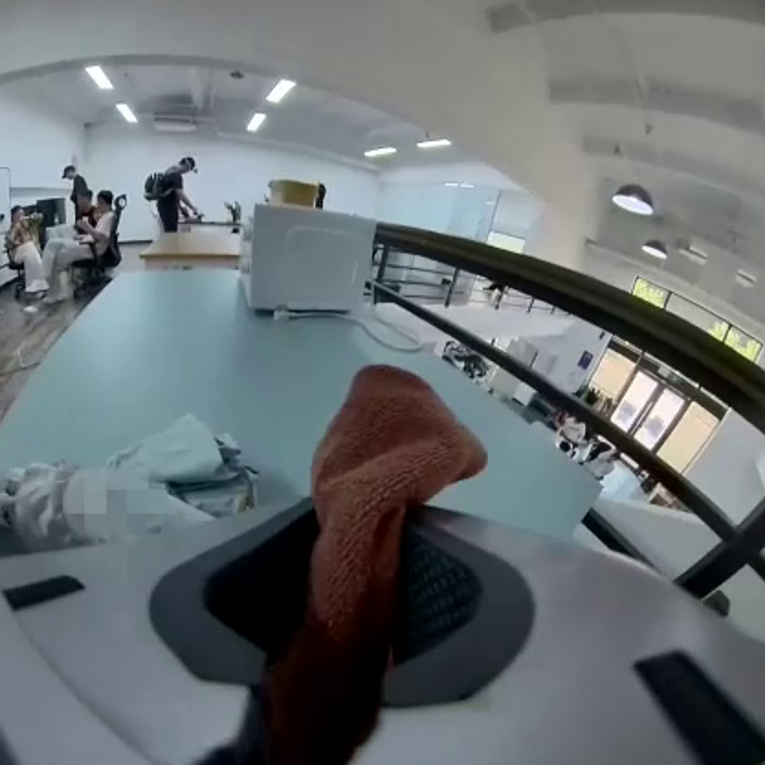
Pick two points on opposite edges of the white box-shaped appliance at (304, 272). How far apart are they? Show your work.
Actual size ≈ 22.8 cm
Opposite edges: (302, 308), (309, 209)
Size in the image = √((309 - 302)² + (308 - 209)²) = 99 px
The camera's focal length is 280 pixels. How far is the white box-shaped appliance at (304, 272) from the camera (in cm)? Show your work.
Distance = focal length × actual size / size in the image = 280 × 22.8 / 99 = 64.5 cm
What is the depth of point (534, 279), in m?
0.48
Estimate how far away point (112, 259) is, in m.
2.58
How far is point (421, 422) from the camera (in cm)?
9.8
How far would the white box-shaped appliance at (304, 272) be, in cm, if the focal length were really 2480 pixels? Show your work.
Distance = focal length × actual size / size in the image = 2480 × 22.8 / 99 = 571.2 cm
